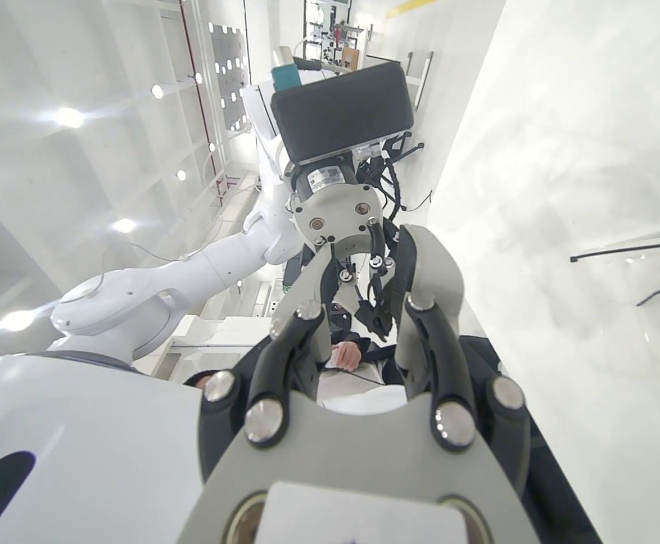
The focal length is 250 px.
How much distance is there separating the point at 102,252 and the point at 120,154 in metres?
1.680

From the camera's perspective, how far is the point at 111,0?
3927 millimetres

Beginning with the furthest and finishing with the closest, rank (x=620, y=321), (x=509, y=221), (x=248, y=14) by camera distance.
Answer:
(x=248, y=14)
(x=509, y=221)
(x=620, y=321)

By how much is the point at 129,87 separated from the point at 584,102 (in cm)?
642.8

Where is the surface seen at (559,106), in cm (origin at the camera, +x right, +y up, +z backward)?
(25.7, 18.5, -23.0)

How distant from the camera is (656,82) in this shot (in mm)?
149

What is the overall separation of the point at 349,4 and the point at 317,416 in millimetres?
7705

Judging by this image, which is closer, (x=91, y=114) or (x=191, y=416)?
(x=191, y=416)

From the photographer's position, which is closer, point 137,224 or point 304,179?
point 304,179

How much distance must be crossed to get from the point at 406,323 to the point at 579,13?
0.395 meters

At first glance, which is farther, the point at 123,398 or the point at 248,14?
the point at 248,14

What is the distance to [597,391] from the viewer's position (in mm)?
205

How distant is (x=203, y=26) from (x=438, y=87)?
621.5cm

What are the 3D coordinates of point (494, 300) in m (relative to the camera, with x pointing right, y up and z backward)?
(0.233, -0.039, -0.331)

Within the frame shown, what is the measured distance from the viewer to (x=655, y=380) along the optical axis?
164mm

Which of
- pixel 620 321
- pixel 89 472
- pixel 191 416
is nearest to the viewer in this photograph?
pixel 620 321

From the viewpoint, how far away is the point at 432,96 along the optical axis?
1.948 m

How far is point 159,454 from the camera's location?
0.979 feet

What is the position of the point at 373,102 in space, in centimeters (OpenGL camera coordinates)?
(2.0, 8.0, -10.7)

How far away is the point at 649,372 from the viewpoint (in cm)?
16.7

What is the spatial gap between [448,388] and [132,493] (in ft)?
1.100

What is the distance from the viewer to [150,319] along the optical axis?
46.8 centimetres

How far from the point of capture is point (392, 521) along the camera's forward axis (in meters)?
0.048
